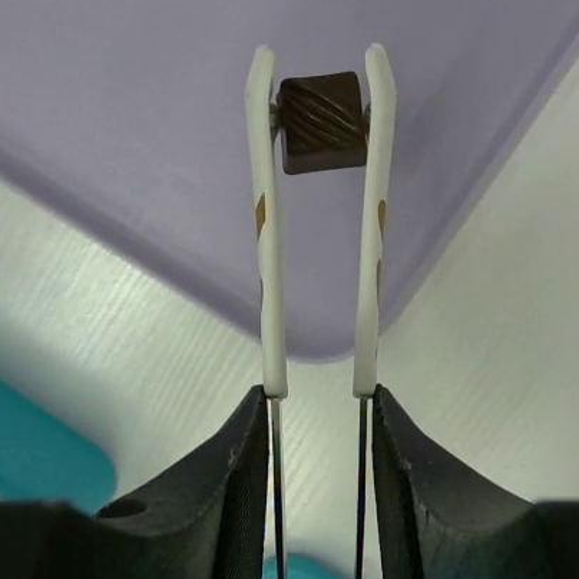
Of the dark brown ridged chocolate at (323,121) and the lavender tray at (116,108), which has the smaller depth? the dark brown ridged chocolate
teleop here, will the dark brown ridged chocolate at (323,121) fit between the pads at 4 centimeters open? yep
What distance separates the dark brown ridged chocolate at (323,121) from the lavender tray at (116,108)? ~11.4 centimeters
